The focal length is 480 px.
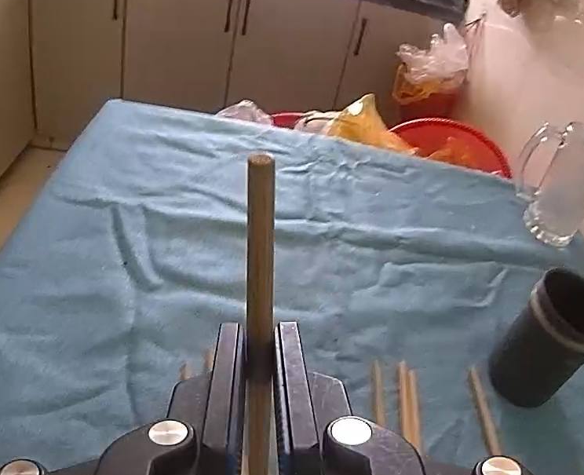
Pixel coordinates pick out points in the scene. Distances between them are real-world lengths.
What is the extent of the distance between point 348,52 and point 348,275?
1194mm

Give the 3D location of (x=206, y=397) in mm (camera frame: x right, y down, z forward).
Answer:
(-17, 33, 94)

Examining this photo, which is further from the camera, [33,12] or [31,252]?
[33,12]

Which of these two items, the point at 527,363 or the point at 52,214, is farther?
the point at 52,214

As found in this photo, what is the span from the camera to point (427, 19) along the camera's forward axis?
138.1cm

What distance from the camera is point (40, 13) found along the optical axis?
1.341 metres

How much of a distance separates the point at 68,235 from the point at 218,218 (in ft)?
0.488

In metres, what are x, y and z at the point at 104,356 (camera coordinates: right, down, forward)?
(-0.138, 0.090, 0.333)

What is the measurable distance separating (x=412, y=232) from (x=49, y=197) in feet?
1.285

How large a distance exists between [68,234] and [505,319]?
1.437 feet

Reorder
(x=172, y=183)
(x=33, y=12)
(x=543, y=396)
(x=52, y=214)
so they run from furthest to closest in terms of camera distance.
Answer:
(x=33, y=12), (x=172, y=183), (x=52, y=214), (x=543, y=396)

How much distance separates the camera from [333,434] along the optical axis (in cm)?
8.0

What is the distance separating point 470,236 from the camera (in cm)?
55.2

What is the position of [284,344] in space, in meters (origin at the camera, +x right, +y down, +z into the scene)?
(-0.002, 0.025, 0.111)

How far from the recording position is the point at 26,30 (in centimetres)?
135.0

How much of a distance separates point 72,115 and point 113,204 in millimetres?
1370

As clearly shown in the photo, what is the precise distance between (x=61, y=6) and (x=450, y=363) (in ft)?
5.107

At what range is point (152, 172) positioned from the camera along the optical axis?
0.515 meters

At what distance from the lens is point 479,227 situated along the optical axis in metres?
0.577

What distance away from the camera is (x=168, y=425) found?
8.1cm

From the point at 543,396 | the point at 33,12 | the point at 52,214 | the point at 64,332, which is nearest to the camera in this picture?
the point at 64,332

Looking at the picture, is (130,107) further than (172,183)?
Yes

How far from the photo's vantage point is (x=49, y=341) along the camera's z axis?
0.326 metres
